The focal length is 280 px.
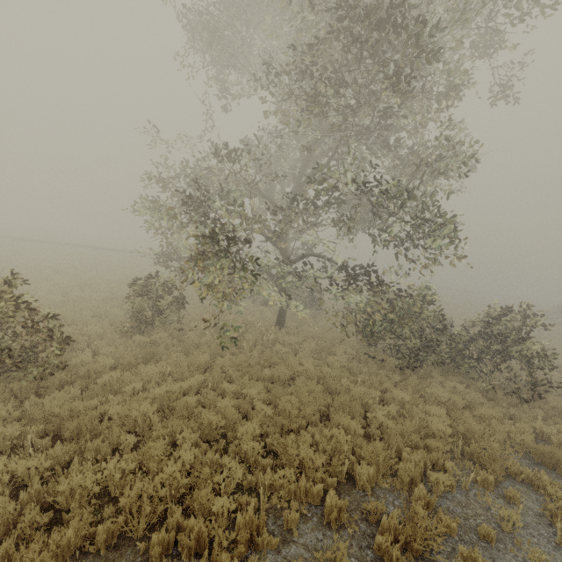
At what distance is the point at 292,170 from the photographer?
1392 cm

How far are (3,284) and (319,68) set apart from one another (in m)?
9.33

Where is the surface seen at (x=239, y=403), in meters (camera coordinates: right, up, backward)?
(-1.13, -3.33, -7.64)

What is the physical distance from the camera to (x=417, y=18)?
5.48 m

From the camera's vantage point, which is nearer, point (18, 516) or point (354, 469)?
point (18, 516)

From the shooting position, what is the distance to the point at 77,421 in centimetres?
566

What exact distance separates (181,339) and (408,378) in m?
9.35

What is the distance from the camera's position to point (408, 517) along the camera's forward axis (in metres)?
4.73

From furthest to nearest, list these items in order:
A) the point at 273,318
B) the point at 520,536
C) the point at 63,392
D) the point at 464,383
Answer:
the point at 273,318 > the point at 464,383 > the point at 63,392 > the point at 520,536

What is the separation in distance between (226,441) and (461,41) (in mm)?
10407

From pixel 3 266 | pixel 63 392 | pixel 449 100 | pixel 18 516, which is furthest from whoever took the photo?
pixel 3 266

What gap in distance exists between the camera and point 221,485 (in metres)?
5.14

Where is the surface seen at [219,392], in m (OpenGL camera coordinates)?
(-1.80, -3.27, -8.27)

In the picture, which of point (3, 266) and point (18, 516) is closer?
point (18, 516)

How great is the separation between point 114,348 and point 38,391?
2.71m

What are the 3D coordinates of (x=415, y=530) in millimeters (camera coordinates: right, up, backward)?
(2202, -4081, -4590)

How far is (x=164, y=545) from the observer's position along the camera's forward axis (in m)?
4.06

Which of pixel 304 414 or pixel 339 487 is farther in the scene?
pixel 304 414

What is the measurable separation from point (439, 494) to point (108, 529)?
6.10 m

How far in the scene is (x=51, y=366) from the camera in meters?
7.81

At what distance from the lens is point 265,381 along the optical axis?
30.2 ft

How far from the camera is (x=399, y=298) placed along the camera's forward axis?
10914 mm
